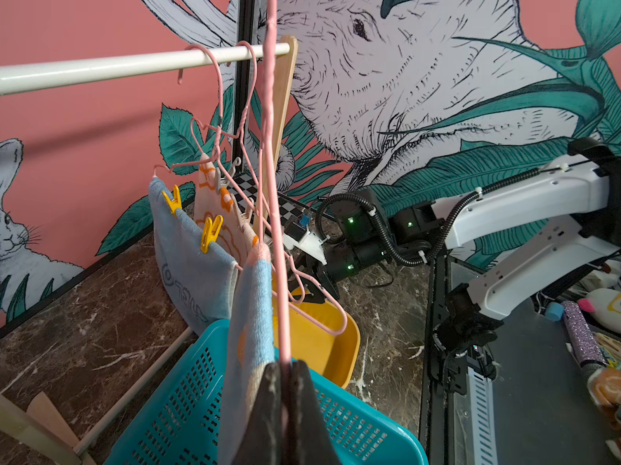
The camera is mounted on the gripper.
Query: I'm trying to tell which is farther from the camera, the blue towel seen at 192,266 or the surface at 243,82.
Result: The surface at 243,82
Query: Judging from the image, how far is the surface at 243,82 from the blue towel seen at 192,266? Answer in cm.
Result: 64.2 cm
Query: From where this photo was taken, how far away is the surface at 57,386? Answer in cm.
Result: 37.8 cm
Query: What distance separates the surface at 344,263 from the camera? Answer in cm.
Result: 44.6 cm
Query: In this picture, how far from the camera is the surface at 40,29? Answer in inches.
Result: 13.2 in
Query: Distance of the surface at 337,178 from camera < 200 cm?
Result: Yes
